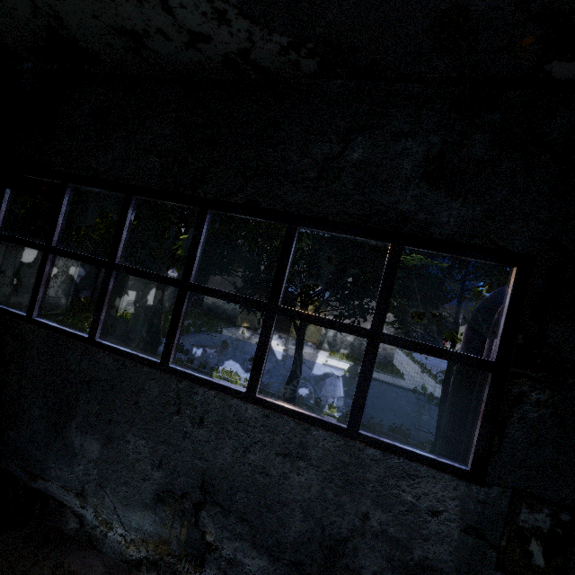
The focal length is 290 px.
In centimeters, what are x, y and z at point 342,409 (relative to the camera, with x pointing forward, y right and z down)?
(1219, 234, 516)

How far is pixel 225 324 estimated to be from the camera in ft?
84.2

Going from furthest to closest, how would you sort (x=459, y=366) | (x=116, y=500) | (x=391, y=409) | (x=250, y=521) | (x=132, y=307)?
(x=132, y=307), (x=391, y=409), (x=459, y=366), (x=116, y=500), (x=250, y=521)

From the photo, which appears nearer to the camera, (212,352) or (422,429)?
(422,429)

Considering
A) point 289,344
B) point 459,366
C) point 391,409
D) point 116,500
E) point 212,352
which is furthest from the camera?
point 289,344

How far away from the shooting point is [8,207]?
16.6 ft

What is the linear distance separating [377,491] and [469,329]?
3.11m

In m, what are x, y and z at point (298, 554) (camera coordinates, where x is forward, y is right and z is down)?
(3.36, 0.13, 3.12)

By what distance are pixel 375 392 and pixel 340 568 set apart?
1400cm

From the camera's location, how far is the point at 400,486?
3.17m

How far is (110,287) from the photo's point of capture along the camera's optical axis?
4.36m

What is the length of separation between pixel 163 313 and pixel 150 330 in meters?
13.6

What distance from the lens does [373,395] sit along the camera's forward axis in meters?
15.4

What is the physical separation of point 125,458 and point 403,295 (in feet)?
27.2

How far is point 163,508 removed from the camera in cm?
379

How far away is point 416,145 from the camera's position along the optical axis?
3.42 meters

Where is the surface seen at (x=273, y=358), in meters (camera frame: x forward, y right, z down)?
(18.33, -0.89, 4.50)

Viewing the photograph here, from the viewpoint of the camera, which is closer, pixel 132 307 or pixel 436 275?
pixel 436 275

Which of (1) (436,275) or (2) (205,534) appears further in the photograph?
(1) (436,275)

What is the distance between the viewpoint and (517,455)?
2945mm

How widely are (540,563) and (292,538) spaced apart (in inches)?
98.4

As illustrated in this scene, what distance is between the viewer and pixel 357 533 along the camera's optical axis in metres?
3.23

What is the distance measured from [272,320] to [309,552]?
2707 millimetres
